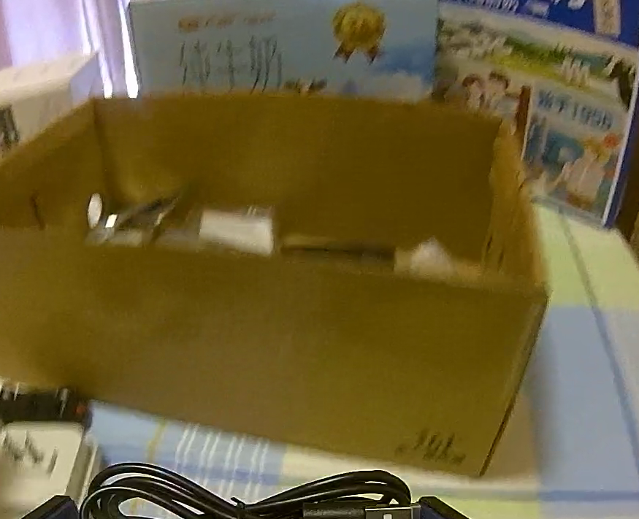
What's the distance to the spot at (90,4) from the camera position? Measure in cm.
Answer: The camera is 125.9 cm from the spot at (90,4).
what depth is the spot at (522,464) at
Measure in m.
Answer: Close to 0.278 m.
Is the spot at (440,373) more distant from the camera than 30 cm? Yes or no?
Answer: No.
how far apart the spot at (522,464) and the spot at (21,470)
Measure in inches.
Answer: Approximately 10.8 in.
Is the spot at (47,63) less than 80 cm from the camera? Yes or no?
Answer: Yes.
